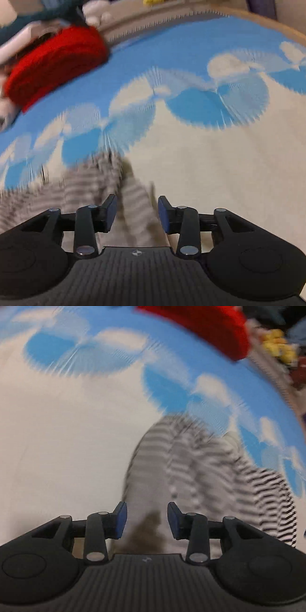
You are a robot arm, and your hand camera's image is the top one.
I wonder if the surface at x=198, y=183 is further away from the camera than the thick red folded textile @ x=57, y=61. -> no
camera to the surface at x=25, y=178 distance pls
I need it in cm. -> The surface at x=25, y=178 has a depth from the camera of 42.8cm.
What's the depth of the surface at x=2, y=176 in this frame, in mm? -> Measured from the camera, the surface at x=2, y=176 is 494mm away.
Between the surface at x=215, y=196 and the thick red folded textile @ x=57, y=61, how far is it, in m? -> The distance of the thick red folded textile @ x=57, y=61 from the surface at x=215, y=196 is about 0.833m.
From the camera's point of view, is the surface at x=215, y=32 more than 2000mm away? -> no
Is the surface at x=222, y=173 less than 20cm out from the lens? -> no
